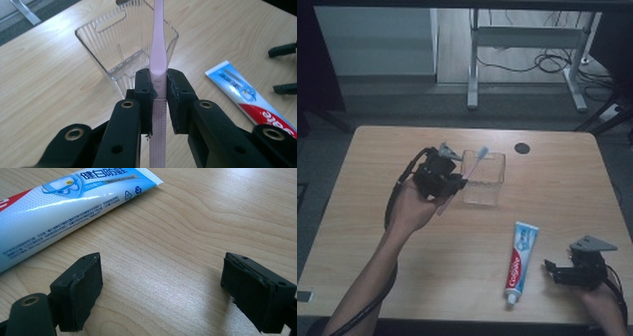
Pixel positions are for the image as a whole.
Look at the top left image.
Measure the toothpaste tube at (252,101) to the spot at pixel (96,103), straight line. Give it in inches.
10.4 in
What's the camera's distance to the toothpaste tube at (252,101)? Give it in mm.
245 mm
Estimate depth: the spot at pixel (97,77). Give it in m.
0.297 m
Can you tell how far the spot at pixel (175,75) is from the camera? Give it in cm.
9.8 cm
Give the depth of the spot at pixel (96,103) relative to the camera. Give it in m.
0.274 m
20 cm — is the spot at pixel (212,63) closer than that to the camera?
no
